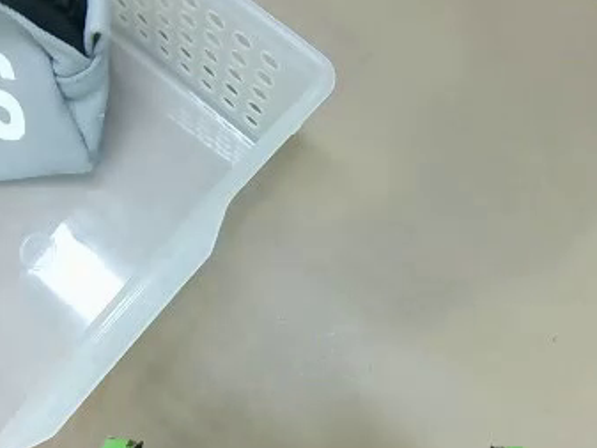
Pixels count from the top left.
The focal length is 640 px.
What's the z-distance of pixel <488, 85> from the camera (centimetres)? 29.8
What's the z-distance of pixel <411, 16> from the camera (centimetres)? 30.0
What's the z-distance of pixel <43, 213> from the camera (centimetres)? 25.1
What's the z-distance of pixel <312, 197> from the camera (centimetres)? 27.0
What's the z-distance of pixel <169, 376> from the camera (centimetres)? 24.4
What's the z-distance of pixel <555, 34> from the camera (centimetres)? 31.4
